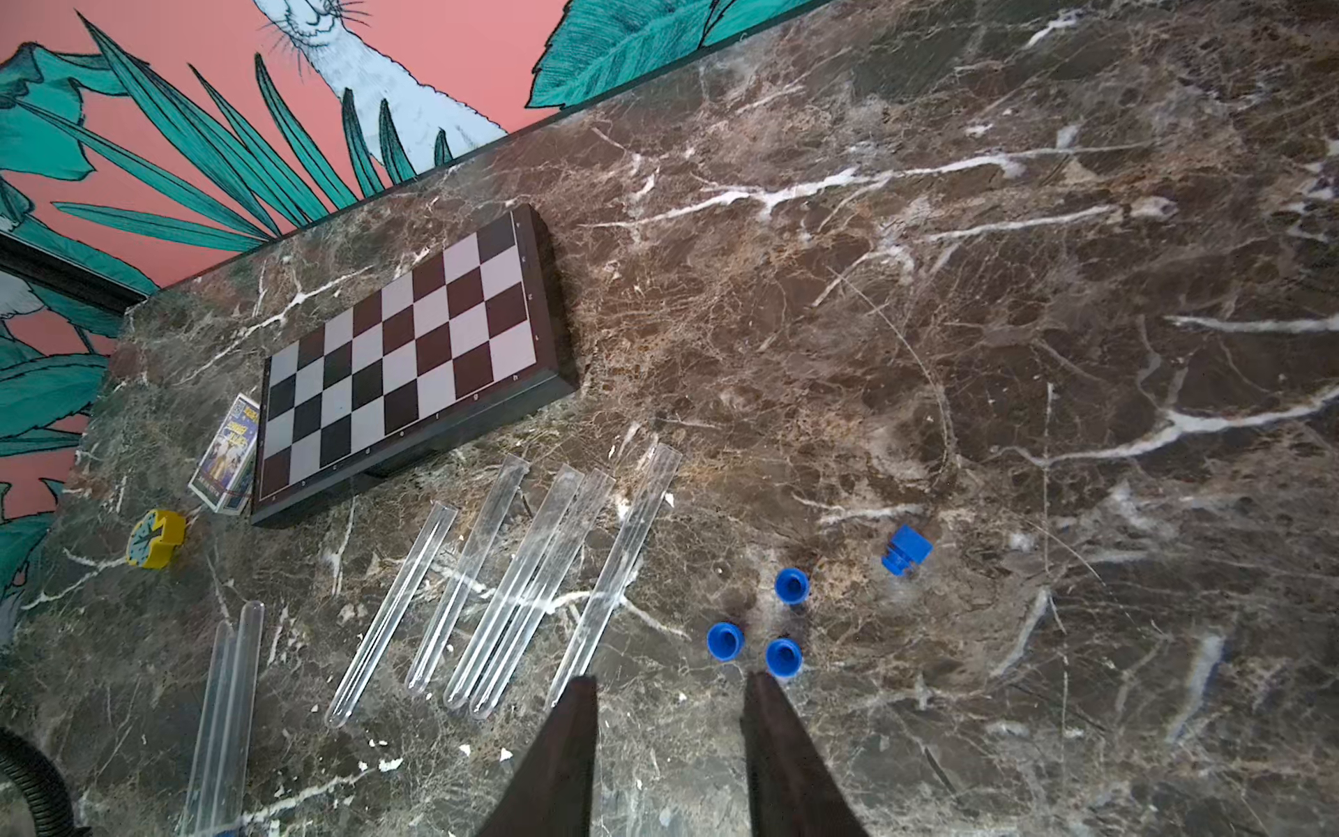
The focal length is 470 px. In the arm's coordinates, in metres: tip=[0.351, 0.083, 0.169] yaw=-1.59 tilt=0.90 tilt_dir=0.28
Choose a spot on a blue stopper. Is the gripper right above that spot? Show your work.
Blue stopper: pixel (783, 652)
Spot straight below the gripper: (776, 661)
Gap right in the picture ≈ 0.005 m
Gap up in the picture ≈ 0.003 m
Picture right, in the arm's axes = (cos(yaw), sin(yaw)) = (cos(-1.59), sin(-1.59)) = (-0.019, -1.000)
Picture up, in the arm's axes = (-sin(yaw), cos(yaw)) = (1.000, -0.019)
Move = gap right × picture right + gap up × picture up = 0.005 × (-0.019, -1.000) + 0.003 × (1.000, -0.019) = (0.003, -0.005) m
Target = tip + move = (0.351, 0.083) + (0.003, -0.005) = (0.354, 0.078) m
Length of the move = √(0.003² + (-0.005)²) = 0.006 m
Lined up (within 0.02 m)? 0.006 < 0.02, so yes
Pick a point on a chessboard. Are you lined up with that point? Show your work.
Chessboard: pixel (443, 358)
Spot straight below the gripper: (776, 661)
Gap right in the picture ≈ -0.214 m
Gap up in the picture ≈ 0.178 m
Picture right, in the arm's axes = (cos(yaw), sin(yaw)) = (cos(-1.59), sin(-1.59)) = (-0.019, -1.000)
Picture up, in the arm's axes = (-sin(yaw), cos(yaw)) = (1.000, -0.019)
Move = gap right × picture right + gap up × picture up = -0.214 × (-0.019, -1.000) + 0.178 × (1.000, -0.019) = (0.182, 0.211) m
Target = tip + move = (0.351, 0.083) + (0.182, 0.211) = (0.533, 0.294) m
Length of the move = √(0.182² + 0.211²) = 0.279 m
Lined up (within 0.02 m)? 0.279 ≥ 0.02, so no
